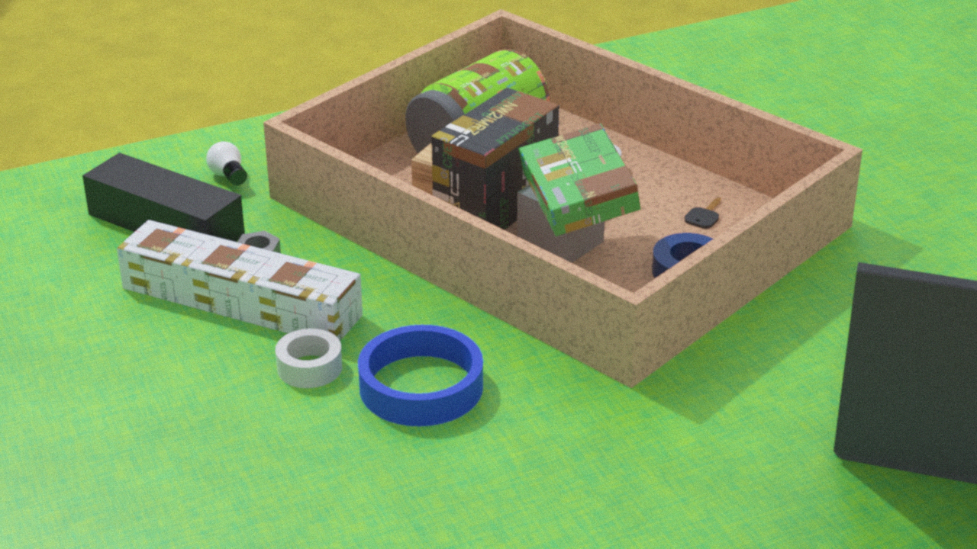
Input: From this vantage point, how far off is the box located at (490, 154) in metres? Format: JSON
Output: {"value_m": 1.35}
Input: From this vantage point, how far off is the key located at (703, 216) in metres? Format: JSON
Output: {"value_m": 1.42}
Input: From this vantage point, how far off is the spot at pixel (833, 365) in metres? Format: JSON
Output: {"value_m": 1.26}
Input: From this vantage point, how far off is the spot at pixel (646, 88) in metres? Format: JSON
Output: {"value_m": 1.50}
